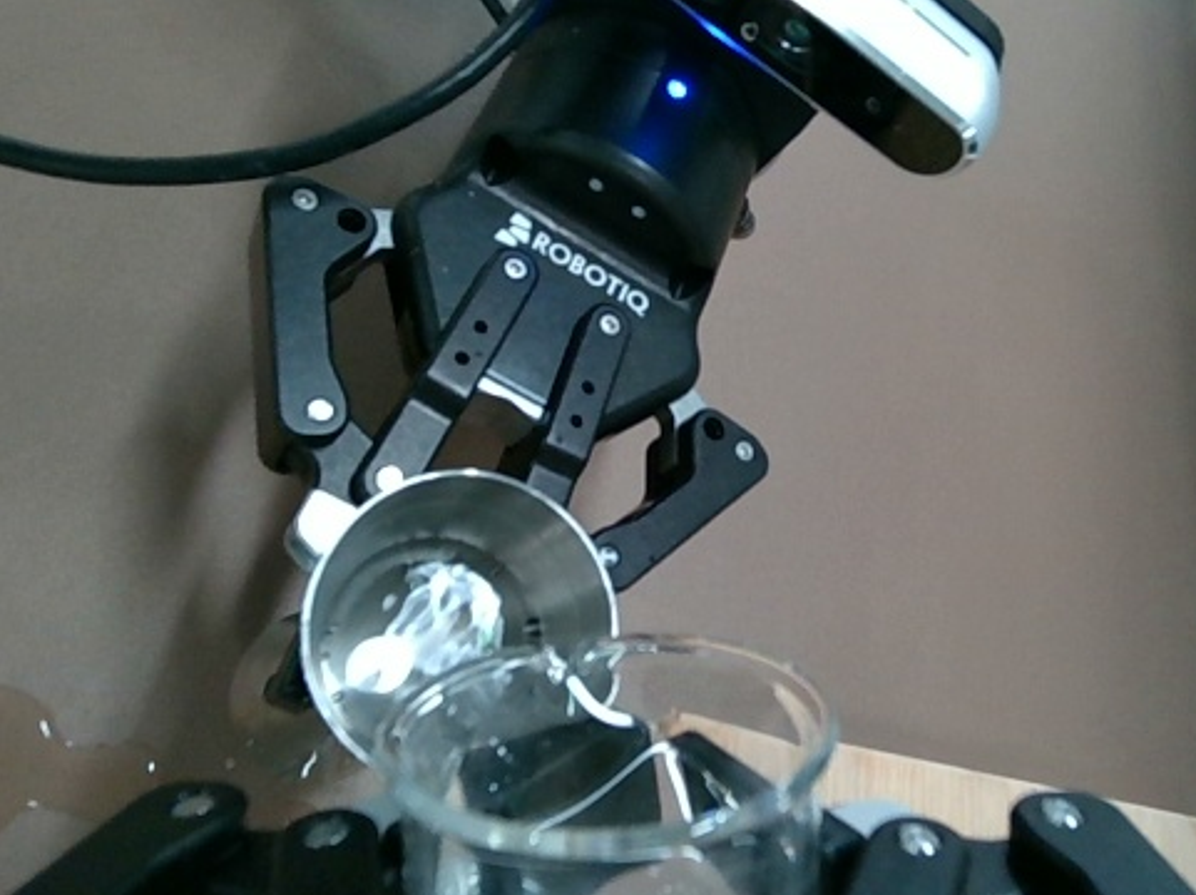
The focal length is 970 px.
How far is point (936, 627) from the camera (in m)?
0.362
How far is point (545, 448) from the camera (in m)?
0.202
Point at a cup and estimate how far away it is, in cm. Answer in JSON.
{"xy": [607, 799], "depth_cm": 12.6}
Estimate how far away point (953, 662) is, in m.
0.359
